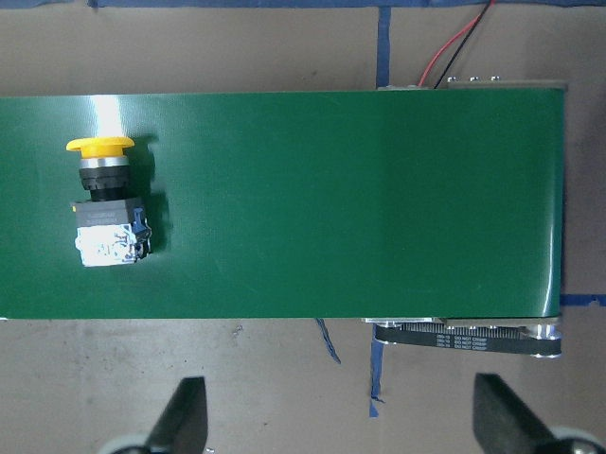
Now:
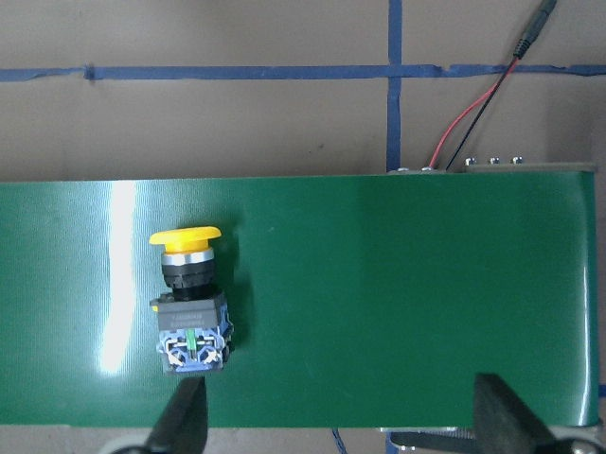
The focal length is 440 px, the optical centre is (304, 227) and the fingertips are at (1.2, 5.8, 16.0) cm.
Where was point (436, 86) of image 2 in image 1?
[424, 16]
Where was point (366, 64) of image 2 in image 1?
out of view
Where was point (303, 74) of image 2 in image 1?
[297, 2]
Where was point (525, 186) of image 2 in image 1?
[499, 102]
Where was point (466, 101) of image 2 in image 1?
[451, 30]
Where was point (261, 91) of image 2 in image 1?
[257, 19]
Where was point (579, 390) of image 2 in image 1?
[542, 285]
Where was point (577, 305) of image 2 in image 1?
[543, 209]
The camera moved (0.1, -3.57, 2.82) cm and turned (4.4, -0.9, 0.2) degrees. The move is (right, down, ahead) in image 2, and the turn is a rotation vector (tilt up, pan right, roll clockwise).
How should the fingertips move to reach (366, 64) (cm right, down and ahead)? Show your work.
Match in image 1: out of view, so can't triangulate
Depth ≈ 33.8 cm
Right of the camera = (x − centre x) × depth / focal length = (366 − 304) × 33.8 / 440 = 4.8 cm
Down from the camera = (y − centre y) × depth / focal length = (64 − 227) × 33.8 / 440 = -12.5 cm
Offset = (right, down, depth) − fingertips = (4.8, -12.5, 33.8) − (1.2, 5.8, 16.0) = (3.6, -18.3, 17.8) cm
Is that point where the fingertips would close? no
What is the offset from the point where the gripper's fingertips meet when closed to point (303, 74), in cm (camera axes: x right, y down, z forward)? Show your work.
Match in image 1: (297, 2)
Lens distortion: small
Corrected for the turn = (297, 2) rotated by (-4.4, 0.9, -0.2) degrees = (303, 43)
Shift in y = 43 − 74 = -31 px
Pixels from centre = 43 − 227 = -184 px
Depth = (focal length × move down − pixels from centre × move ahead) / shift = (440 × (-3.57) − (-184) × 2.82) / (-31) = (-1570.8 − (-518.88)) / (-31) = -1051.92 / (-31) = 33.9 cm
Right of the camera = (x − centre x) × depth / focal length = (303 − 304) × 33.9 / 440 = -0.1 cm
Down from the camera = (y − centre y) × depth / focal length = (74 − 227) × 33.9 / 440 = -11.8 cm
Offset = (right, down, depth) − fingertips = (-0.1, -11.8, 33.9) − (1.2, 5.8, 16.0) = (-1.3, -17.6, 17.9) cm
Is that point where the fingertips would close? no
